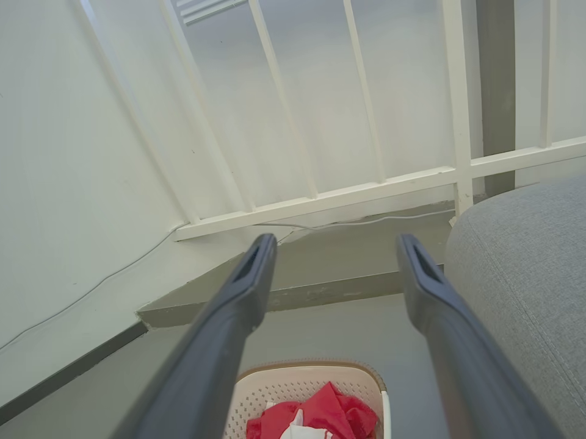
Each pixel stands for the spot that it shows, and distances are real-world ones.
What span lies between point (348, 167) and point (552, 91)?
577mm

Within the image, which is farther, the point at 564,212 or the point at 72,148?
the point at 72,148

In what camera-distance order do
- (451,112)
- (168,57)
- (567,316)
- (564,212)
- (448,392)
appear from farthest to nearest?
(168,57) → (451,112) → (564,212) → (567,316) → (448,392)

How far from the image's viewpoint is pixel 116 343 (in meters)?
0.947

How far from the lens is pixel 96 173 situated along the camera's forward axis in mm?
830

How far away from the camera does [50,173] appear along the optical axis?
78.1cm

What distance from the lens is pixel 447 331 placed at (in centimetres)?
6.8

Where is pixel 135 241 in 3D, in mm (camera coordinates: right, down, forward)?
(-455, 63, 914)

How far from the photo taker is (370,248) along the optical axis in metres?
0.847

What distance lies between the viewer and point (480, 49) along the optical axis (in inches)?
26.01

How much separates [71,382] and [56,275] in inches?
12.60

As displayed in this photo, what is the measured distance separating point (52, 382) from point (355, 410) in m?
0.886

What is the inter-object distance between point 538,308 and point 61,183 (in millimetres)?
988

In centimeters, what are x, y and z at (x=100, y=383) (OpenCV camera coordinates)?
(-51.7, 44.4, 84.1)

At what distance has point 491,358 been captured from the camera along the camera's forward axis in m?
0.059

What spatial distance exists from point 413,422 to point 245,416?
29.1 centimetres

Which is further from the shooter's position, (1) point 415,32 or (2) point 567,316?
(1) point 415,32

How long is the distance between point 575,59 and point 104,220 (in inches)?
48.82

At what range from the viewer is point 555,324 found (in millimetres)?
225

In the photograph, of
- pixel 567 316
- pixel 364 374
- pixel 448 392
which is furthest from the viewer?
pixel 364 374

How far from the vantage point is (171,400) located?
0.058 m

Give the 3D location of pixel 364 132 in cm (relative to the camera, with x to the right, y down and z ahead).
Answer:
(23.1, -27.9, 93.9)

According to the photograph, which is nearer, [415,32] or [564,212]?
[564,212]
